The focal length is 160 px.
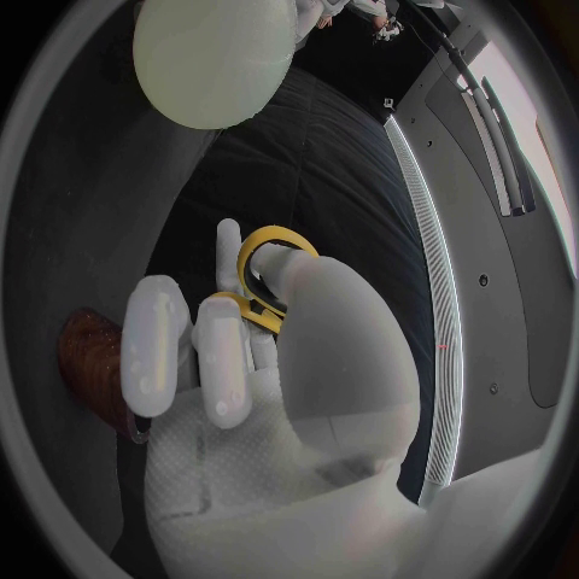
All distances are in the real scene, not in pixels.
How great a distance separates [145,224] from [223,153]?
0.65 metres

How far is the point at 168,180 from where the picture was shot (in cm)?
20.6

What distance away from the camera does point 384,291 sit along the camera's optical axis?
847 millimetres

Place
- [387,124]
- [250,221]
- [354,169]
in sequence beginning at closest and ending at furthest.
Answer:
1. [250,221]
2. [354,169]
3. [387,124]

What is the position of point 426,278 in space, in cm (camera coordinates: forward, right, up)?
(109.7, 122.8, 7.5)

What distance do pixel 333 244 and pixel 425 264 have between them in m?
1.09

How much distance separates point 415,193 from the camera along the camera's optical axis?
130.0 cm

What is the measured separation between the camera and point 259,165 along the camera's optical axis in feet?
2.34

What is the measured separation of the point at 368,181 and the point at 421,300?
855 millimetres

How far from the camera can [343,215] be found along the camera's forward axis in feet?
2.81

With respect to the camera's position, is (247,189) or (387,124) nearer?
(247,189)

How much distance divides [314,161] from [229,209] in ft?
2.07

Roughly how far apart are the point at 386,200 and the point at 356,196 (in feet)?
1.34

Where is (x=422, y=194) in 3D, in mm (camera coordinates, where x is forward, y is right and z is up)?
(1218, 1427, 780)

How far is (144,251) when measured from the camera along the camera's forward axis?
0.20 m

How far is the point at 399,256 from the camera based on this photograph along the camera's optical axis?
1.00m

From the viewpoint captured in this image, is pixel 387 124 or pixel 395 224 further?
pixel 387 124

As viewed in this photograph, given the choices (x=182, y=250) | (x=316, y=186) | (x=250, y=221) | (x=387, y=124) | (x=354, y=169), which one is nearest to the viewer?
(x=182, y=250)

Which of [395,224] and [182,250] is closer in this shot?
[182,250]

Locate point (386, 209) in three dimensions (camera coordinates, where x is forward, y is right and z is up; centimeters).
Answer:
(108.4, 80.5, 50.4)

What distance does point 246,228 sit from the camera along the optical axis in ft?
2.00

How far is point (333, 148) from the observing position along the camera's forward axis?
1.03 m

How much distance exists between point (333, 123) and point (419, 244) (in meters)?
1.20
